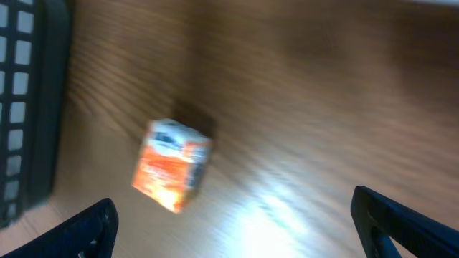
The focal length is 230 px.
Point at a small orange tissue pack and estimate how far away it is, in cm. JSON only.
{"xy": [176, 147], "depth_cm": 20.6}
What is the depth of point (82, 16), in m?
0.30
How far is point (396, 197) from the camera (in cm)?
15.8
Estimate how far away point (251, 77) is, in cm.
20.0
